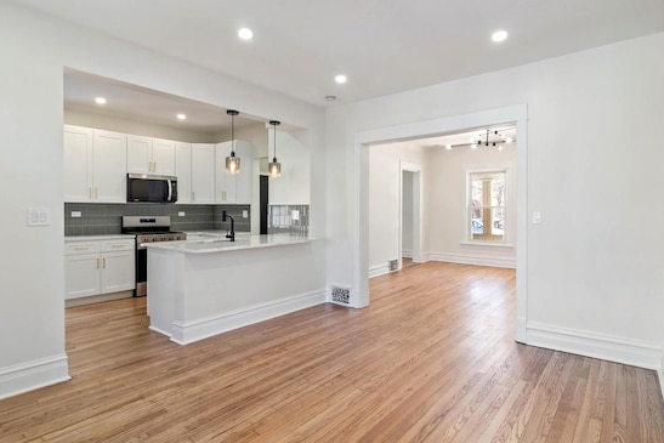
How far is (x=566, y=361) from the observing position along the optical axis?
3.28 metres

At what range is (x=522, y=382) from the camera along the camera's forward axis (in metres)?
2.87

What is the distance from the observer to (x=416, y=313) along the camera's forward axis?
4.71 metres

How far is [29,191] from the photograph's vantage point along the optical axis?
2694mm

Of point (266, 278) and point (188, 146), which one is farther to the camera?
point (188, 146)

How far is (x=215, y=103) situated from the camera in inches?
153

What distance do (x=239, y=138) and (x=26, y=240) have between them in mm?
4572

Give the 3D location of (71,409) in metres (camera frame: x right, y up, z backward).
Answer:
(-1.71, -1.23, -2.43)

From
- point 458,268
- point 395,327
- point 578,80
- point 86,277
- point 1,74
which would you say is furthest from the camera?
point 458,268

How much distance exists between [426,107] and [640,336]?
9.62 ft

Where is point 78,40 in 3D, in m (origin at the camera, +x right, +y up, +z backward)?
(-1.99, 1.42, -2.89)

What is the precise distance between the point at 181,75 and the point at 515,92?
3256mm

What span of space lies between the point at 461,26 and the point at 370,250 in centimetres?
482

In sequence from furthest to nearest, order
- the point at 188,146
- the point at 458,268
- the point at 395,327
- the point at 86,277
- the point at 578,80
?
the point at 458,268 → the point at 188,146 → the point at 86,277 → the point at 395,327 → the point at 578,80

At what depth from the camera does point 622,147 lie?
10.6 ft

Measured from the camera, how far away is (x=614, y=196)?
10.8ft

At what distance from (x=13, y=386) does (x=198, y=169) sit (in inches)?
173

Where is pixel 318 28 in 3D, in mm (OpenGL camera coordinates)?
(-109, 1526, -2956)

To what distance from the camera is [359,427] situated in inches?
89.4

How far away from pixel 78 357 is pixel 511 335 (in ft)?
13.5

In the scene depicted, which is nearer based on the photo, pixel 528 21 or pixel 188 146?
pixel 528 21

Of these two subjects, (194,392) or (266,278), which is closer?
(194,392)

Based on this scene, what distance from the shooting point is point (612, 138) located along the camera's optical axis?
328cm
